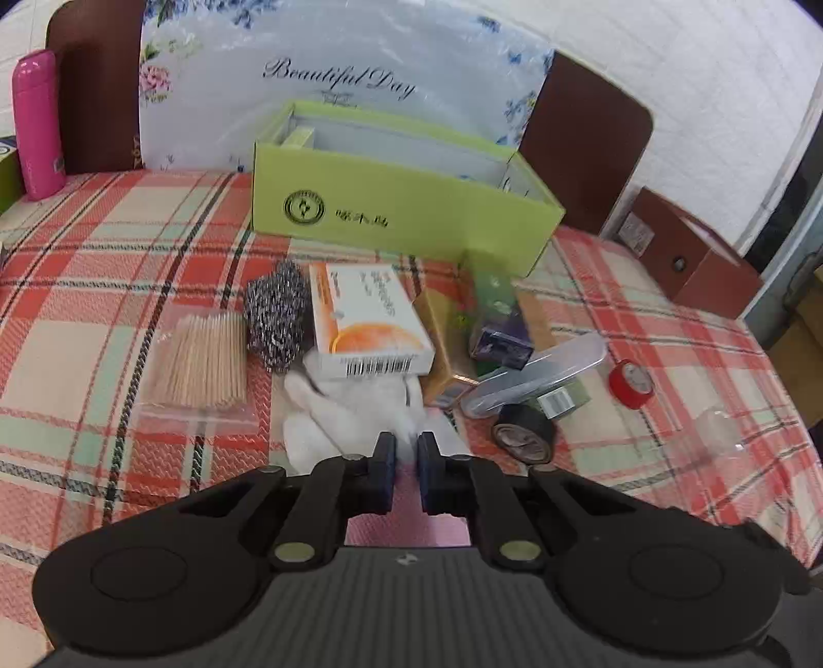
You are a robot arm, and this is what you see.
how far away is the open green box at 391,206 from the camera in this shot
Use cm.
Estimated at 30.8 centimeters.
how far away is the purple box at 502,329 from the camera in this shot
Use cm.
Estimated at 23.9 centimeters.
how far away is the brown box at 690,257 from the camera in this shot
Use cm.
Estimated at 43.6 centimeters.
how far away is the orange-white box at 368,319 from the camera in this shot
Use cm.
Estimated at 23.2 centimeters.
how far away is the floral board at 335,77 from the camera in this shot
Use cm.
Estimated at 34.2 centimeters.
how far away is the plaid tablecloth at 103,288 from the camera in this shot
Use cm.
Estimated at 22.8 centimeters.
